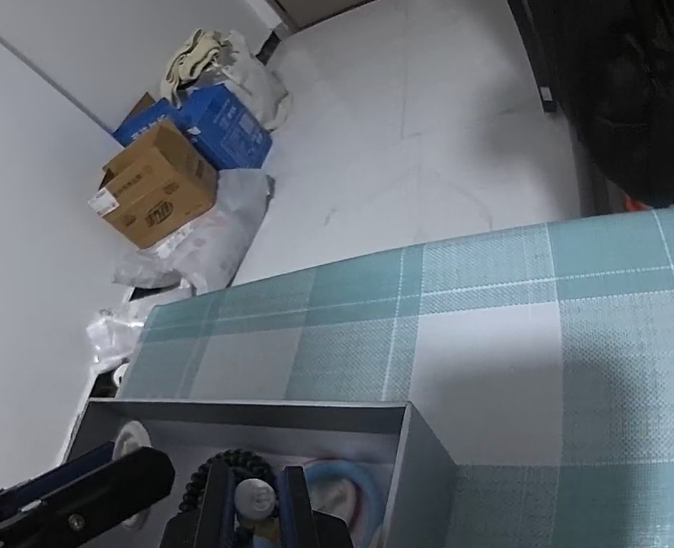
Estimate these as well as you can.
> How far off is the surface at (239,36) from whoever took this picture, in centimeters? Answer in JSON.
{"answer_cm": 135.3}
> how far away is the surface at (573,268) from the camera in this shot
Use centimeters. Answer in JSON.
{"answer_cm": 18.9}
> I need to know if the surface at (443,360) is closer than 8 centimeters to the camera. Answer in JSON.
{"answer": false}
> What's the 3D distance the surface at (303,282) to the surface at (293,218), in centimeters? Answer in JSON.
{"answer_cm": 84.4}
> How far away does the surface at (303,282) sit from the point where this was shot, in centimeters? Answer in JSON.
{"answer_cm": 27.4}
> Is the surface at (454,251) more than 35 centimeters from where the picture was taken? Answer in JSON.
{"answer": false}
